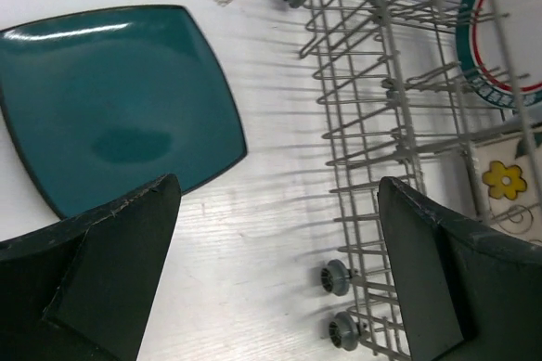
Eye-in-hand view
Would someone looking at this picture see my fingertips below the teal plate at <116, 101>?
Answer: Yes.
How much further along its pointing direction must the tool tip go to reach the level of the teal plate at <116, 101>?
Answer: Approximately 15.2 centimetres.
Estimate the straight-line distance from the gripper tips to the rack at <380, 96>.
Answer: Approximately 33.5 centimetres.
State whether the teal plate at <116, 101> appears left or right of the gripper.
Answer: Left.
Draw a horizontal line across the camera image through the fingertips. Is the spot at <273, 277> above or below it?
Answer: Below.
